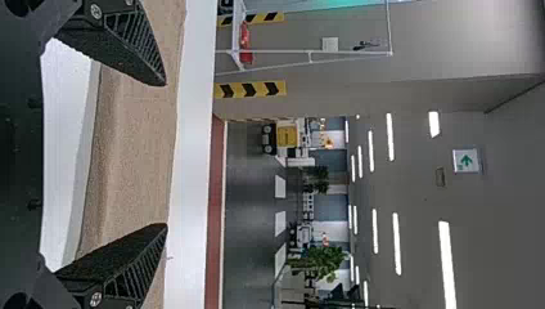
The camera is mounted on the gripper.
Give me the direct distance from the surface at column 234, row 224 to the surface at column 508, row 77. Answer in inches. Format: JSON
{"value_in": 125.8}
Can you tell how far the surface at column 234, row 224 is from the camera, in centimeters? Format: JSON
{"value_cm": 372.0}
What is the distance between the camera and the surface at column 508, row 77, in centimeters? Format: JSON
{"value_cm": 201.4}
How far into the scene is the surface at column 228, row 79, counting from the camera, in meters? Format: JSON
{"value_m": 2.297}
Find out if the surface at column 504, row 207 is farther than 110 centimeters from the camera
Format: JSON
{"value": true}
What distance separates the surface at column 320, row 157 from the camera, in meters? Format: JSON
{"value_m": 13.373}
